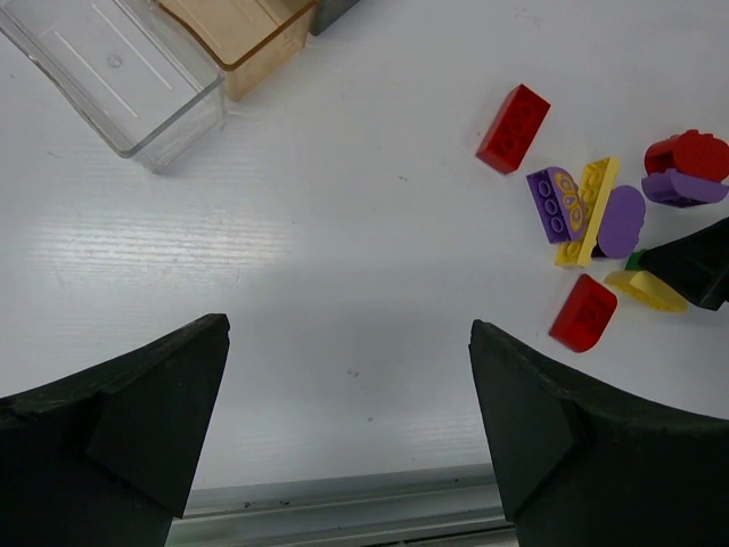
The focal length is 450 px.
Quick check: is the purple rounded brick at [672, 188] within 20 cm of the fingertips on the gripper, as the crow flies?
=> no
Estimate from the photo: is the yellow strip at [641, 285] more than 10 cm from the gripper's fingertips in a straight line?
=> yes
